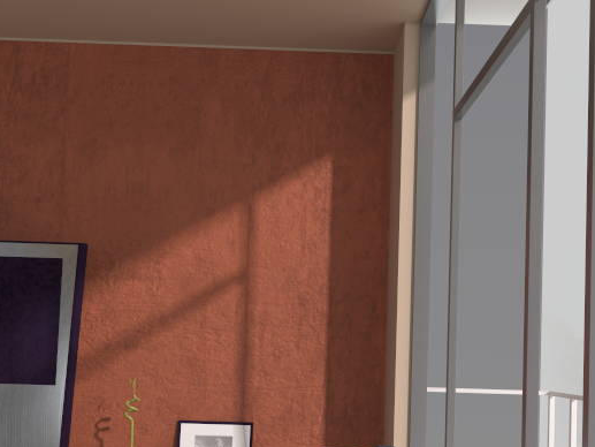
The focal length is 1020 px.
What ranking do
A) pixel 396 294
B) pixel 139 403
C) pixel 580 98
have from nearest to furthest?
pixel 396 294 → pixel 139 403 → pixel 580 98

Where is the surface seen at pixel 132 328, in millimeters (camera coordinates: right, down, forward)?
(-1014, 649, 6264)

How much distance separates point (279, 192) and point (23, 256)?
62.5 inches

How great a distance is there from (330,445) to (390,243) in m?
1.29

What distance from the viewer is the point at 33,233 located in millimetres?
6333

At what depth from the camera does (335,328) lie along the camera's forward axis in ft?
20.6

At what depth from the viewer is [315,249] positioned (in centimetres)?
634

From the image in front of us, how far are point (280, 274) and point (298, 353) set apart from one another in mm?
497

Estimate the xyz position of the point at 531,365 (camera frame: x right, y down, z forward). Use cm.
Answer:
(69, 42, 299)

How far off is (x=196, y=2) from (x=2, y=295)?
199 cm

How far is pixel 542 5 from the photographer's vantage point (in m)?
3.13

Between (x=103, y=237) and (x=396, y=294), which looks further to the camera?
(x=103, y=237)

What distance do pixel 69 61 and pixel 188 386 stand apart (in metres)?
2.15

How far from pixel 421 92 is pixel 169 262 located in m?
1.85

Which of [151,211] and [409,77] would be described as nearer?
[409,77]

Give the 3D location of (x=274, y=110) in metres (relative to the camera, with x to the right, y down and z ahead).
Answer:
(-0.14, -0.70, 6.45)

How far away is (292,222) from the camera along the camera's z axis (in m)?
6.36

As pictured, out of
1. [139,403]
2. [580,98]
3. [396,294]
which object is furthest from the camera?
[580,98]

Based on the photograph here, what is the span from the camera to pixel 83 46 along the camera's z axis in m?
6.49

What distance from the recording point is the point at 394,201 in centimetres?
613

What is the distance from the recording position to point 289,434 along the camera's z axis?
20.3 feet

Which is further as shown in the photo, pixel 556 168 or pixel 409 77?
pixel 556 168

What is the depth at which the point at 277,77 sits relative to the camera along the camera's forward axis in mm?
6475
